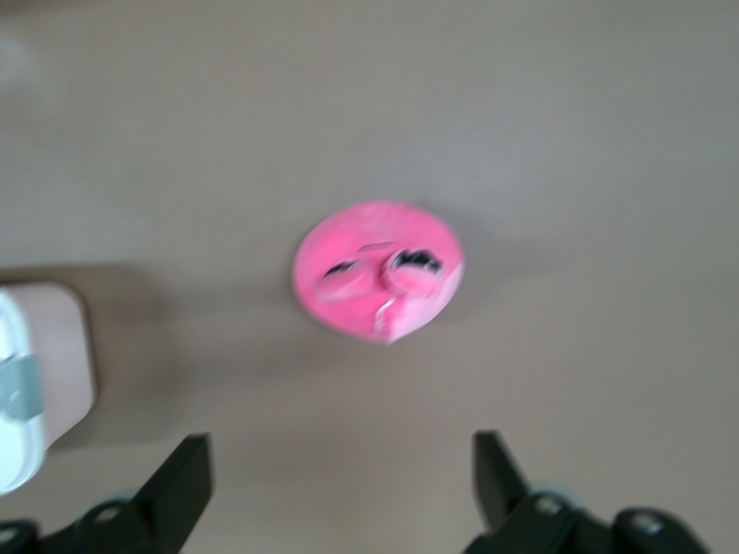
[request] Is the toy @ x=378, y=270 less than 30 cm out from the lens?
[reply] Nope
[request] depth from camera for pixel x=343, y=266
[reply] 44.1 cm
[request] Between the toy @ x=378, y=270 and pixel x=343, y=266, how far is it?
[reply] 3.4 cm
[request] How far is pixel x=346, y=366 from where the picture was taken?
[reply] 60.1 cm
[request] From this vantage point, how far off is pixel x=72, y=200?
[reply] 58.2 cm
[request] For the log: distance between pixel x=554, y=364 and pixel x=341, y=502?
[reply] 35.2 cm
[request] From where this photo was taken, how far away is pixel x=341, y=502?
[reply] 62.6 cm
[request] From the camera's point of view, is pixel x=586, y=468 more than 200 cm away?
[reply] Nope
